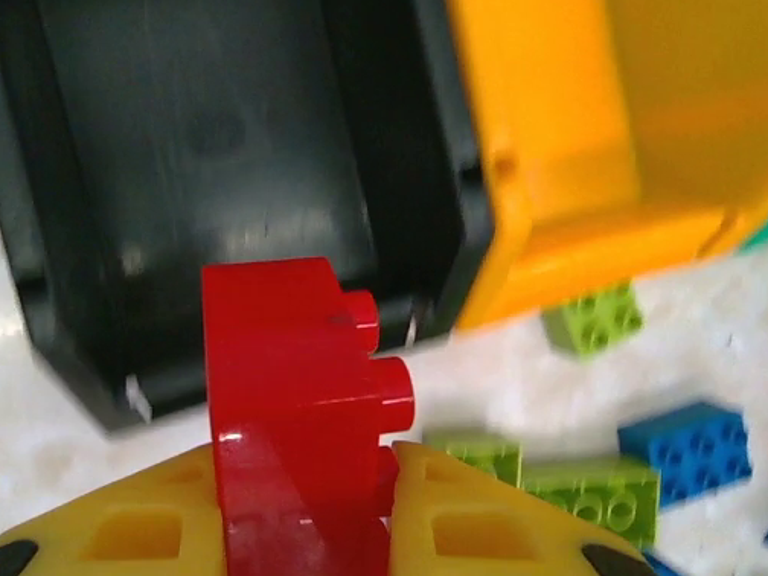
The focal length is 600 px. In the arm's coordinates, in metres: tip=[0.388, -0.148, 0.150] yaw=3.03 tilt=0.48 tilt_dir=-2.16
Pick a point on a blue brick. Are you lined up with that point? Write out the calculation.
Blue brick: pixel (697, 442)
Where the gripper would land: (222, 340)
Gap right in the picture ≈ 0.195 m
Gap up in the picture ≈ -0.046 m
Picture right, in the arm's axes = (cos(yaw), sin(yaw)) = (cos(3.03), sin(3.03)) = (-0.994, 0.111)
Picture up, in the arm's axes = (-sin(yaw), cos(yaw)) = (-0.111, -0.994)
Move = gap right × picture right + gap up × picture up = 0.195 × (-0.994, 0.111) + (-0.046) × (-0.111, -0.994) = (-0.189, 0.067) m
Target = tip + move = (0.388, -0.148) + (-0.189, 0.067) = (0.199, -0.081) m
Length of the move = √((-0.189)² + 0.067²) = 0.201 m
Lined up (within 0.02 m)? 0.201 ≥ 0.02, so no
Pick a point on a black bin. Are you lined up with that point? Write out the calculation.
Black bin: pixel (212, 76)
Where the gripper would land: (222, 340)
Gap right in the picture ≈ -0.004 m
Gap up in the picture ≈ 0.096 m
Picture right, in the arm's axes = (cos(yaw), sin(yaw)) = (cos(3.03), sin(3.03)) = (-0.994, 0.111)
Picture up, in the arm's axes = (-sin(yaw), cos(yaw)) = (-0.111, -0.994)
Move = gap right × picture right + gap up × picture up = -0.004 × (-0.994, 0.111) + 0.096 × (-0.111, -0.994) = (-0.007, -0.096) m
Target = tip + move = (0.388, -0.148) + (-0.007, -0.096) = (0.381, -0.244) m
Length of the move = √((-0.007)² + (-0.096)²) = 0.096 m
Lined up (within 0.02 m)? 0.096 ≥ 0.02, so no
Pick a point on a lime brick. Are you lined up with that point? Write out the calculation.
Lime brick: pixel (611, 492)
Where the gripper would land: (222, 340)
Gap right in the picture ≈ 0.157 m
Gap up in the picture ≈ -0.065 m
Picture right, in the arm's axes = (cos(yaw), sin(yaw)) = (cos(3.03), sin(3.03)) = (-0.994, 0.111)
Picture up, in the arm's axes = (-sin(yaw), cos(yaw)) = (-0.111, -0.994)
Move = gap right × picture right + gap up × picture up = 0.157 × (-0.994, 0.111) + (-0.065) × (-0.111, -0.994) = (-0.149, 0.082) m
Target = tip + move = (0.388, -0.148) + (-0.149, 0.082) = (0.239, -0.066) m
Length of the move = √((-0.149)² + 0.082²) = 0.170 m
Lined up (within 0.02 m)? 0.170 ≥ 0.02, so no
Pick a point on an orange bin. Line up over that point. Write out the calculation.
Orange bin: pixel (625, 20)
Where the gripper would land: (222, 340)
Gap right in the picture ≈ 0.159 m
Gap up in the picture ≈ 0.126 m
Picture right, in the arm's axes = (cos(yaw), sin(yaw)) = (cos(3.03), sin(3.03)) = (-0.994, 0.111)
Picture up, in the arm's axes = (-sin(yaw), cos(yaw)) = (-0.111, -0.994)
Move = gap right × picture right + gap up × picture up = 0.159 × (-0.994, 0.111) + 0.126 × (-0.111, -0.994) = (-0.172, -0.108) m
Target = tip + move = (0.388, -0.148) + (-0.172, -0.108) = (0.216, -0.256) m
Length of the move = √((-0.172)² + (-0.108)²) = 0.203 m
Already lined up (within 0.02 m)? 0.203 ≥ 0.02, so no
